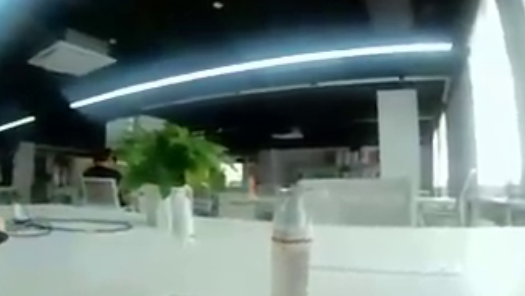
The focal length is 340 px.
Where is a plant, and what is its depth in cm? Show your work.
Position in the image: (173, 156)
Edge pixels: (124, 164), (225, 153)
Size in the image = sqrt((225 - 124)^2 + (164 - 153)^2) = 102 px
Physical size: about 30.8 cm
Depth = focal length * physical size / size in the image = 340 * 30.8 / 102 = 102.7 cm
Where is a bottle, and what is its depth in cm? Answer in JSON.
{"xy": [291, 228], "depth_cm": 27.3}
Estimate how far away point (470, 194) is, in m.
2.20
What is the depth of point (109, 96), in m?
5.00
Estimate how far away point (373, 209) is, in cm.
121.9
